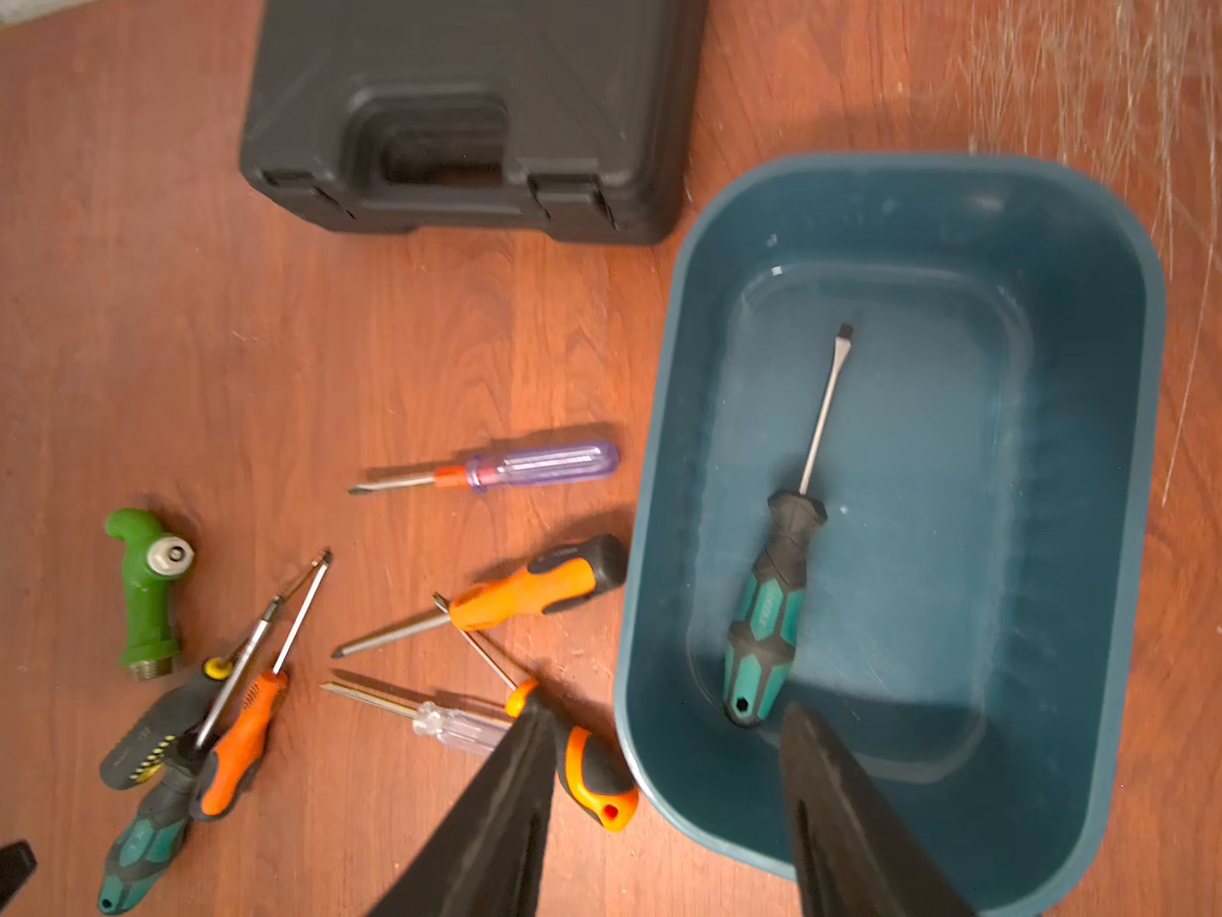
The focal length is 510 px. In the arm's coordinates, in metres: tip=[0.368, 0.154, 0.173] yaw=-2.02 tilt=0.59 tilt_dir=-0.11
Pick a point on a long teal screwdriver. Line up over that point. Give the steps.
Long teal screwdriver: at (765, 628)
Where the gripper would land: (747, 606)
Error right in the image ≈ 0.007 m
Error up in the image ≈ -0.009 m
Image right, in the arm's axes = (cos(yaw), sin(yaw)) = (cos(-2.02), sin(-2.02)) = (-0.434, -0.901)
Image up, in the arm's axes = (-sin(yaw), cos(yaw)) = (0.901, -0.434)
Move = error right * image right + error up * image up = 0.007 * (-0.434, -0.901) + (-0.009) * (0.901, -0.434) = (-0.011, -0.002) m
Target = tip + move = (0.368, 0.154) + (-0.011, -0.002) = (0.357, 0.152) m
Length of the move = sqrt((-0.011)^2 + (-0.002)^2) = 0.011 m
Already lined up (within 0.02 m)? 0.011 < 0.02, so yes
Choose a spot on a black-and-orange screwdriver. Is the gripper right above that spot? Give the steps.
Black-and-orange screwdriver: at (597, 781)
Where the gripper would land: (747, 606)
Error right in the image ≈ -0.070 m
Error up in the image ≈ -0.077 m
Image right, in the arm's axes = (cos(yaw), sin(yaw)) = (cos(-2.02), sin(-2.02)) = (-0.434, -0.901)
Image up, in the arm's axes = (-sin(yaw), cos(yaw)) = (0.901, -0.434)
Move = error right * image right + error up * image up = -0.070 * (-0.434, -0.901) + (-0.077) * (0.901, -0.434) = (-0.039, 0.096) m
Target = tip + move = (0.368, 0.154) + (-0.039, 0.096) = (0.329, 0.250) m
Length of the move = sqrt((-0.039)^2 + 0.096^2) = 0.104 m
Lined up (within 0.02 m)? 0.104 >= 0.02, so no
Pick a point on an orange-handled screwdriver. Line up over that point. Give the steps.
Orange-handled screwdriver: at (231, 766)
Where the gripper would land: (747, 606)
Error right in the image ≈ -0.299 m
Error up in the image ≈ -0.101 m
Image right, in the arm's axes = (cos(yaw), sin(yaw)) = (cos(-2.02), sin(-2.02)) = (-0.434, -0.901)
Image up, in the arm's axes = (-sin(yaw), cos(yaw)) = (0.901, -0.434)
Move = error right * image right + error up * image up = -0.299 * (-0.434, -0.901) + (-0.101) * (0.901, -0.434) = (0.039, 0.313) m
Target = tip + move = (0.368, 0.154) + (0.039, 0.313) = (0.407, 0.467) m
Length of the move = sqrt(0.039^2 + 0.313^2) = 0.315 m
Already lined up (within 0.02 m)? 0.315 >= 0.02, so no
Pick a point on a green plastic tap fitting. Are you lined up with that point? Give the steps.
Green plastic tap fitting: at (159, 555)
Where the gripper would land: (747, 606)
Error right in the image ≈ -0.359 m
Error up in the image ≈ 0.010 m
Image right, in the arm's axes = (cos(yaw), sin(yaw)) = (cos(-2.02), sin(-2.02)) = (-0.434, -0.901)
Image up, in the arm's axes = (-sin(yaw), cos(yaw)) = (0.901, -0.434)
Move = error right * image right + error up * image up = -0.359 * (-0.434, -0.901) + 0.010 * (0.901, -0.434) = (0.165, 0.319) m
Target = tip + move = (0.368, 0.154) + (0.165, 0.319) = (0.533, 0.473) m
Length of the move = sqrt(0.165^2 + 0.319^2) = 0.359 m
Lined up (within 0.02 m)? 0.359 >= 0.02, so no
